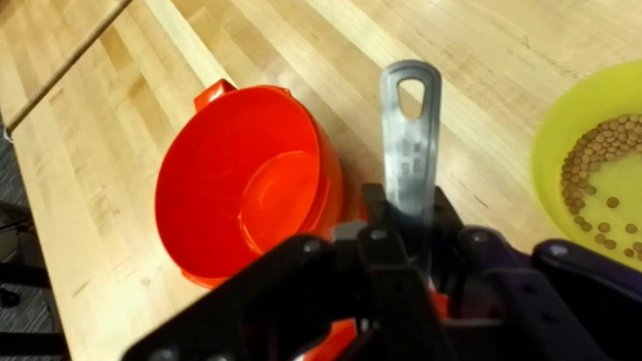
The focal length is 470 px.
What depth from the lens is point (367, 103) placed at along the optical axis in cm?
38.3

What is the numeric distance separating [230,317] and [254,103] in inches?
10.54

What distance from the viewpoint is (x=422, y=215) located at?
0.146 metres

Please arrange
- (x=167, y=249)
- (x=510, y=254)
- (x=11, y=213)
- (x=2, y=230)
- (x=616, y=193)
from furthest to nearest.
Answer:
1. (x=11, y=213)
2. (x=2, y=230)
3. (x=167, y=249)
4. (x=616, y=193)
5. (x=510, y=254)

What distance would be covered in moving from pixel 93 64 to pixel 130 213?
22.9 centimetres

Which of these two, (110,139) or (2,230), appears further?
(2,230)

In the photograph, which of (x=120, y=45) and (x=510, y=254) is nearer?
(x=510, y=254)

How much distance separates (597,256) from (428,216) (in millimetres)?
46

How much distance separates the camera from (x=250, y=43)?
46.6 cm

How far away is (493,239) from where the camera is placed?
0.420 feet

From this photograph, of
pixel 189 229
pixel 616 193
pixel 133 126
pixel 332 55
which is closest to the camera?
pixel 616 193

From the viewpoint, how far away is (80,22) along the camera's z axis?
2.039 feet

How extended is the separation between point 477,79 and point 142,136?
33.9 centimetres

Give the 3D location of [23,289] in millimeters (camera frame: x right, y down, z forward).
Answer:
(-1106, 405, 1760)

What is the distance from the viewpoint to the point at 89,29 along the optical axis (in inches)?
23.80

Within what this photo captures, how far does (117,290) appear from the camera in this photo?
17.31 inches

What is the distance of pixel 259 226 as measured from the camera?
384 mm

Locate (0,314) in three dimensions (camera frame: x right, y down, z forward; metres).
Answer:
(-1.205, 0.505, 1.778)

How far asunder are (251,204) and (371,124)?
0.120 metres

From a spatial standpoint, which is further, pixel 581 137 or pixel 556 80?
pixel 556 80

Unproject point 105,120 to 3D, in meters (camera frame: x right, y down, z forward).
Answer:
(-0.244, -0.068, 0.531)

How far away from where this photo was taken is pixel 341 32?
0.421 metres

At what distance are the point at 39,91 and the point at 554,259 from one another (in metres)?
0.668
